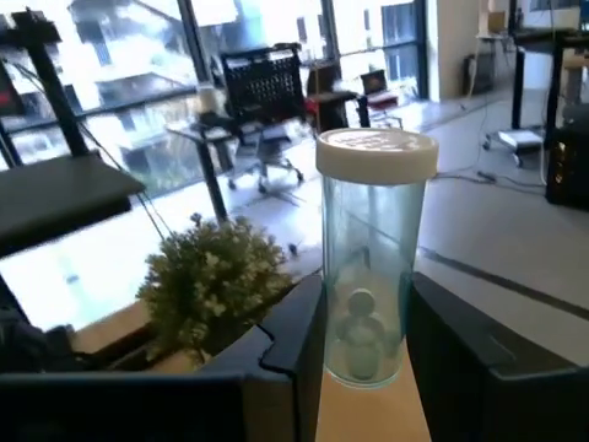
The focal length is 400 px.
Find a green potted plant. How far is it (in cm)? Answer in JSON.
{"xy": [216, 281], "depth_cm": 42.9}
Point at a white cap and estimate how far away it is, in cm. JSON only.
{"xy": [368, 155], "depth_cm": 7.6}
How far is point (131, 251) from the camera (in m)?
2.792
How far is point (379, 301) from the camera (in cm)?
9.3
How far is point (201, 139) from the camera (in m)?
2.344
